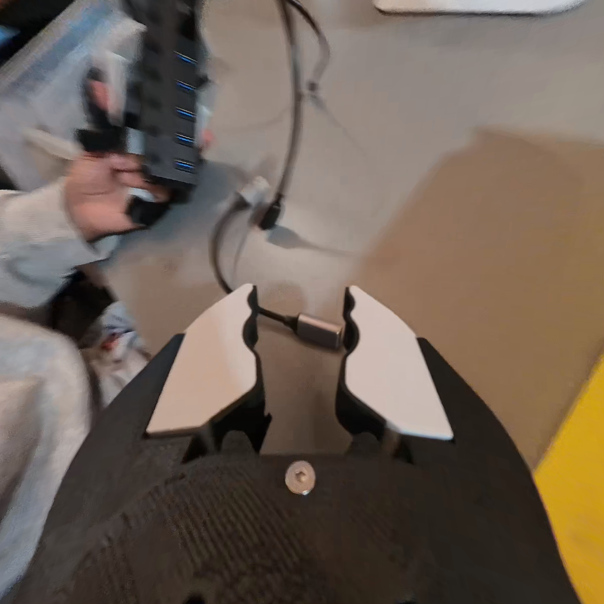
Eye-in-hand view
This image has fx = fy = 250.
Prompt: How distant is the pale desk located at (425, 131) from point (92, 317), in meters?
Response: 1.744 m

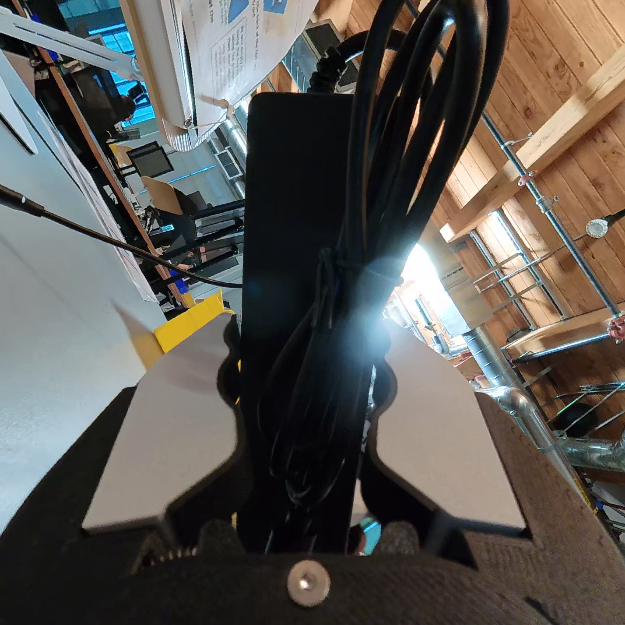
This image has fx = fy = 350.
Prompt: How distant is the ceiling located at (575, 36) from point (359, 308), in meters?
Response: 3.105 m

